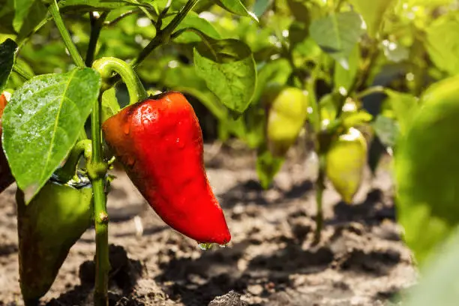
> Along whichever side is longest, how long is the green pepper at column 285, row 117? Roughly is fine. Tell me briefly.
Around 9 cm, longest side.
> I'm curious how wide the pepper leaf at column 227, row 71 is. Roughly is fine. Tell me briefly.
I'd estimate 5 cm.
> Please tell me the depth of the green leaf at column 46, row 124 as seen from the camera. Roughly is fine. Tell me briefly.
63 cm, roughly.
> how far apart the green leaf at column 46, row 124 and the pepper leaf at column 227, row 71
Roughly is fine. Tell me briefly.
23 cm
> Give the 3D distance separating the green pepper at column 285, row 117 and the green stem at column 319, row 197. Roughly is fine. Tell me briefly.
roughly 13 cm
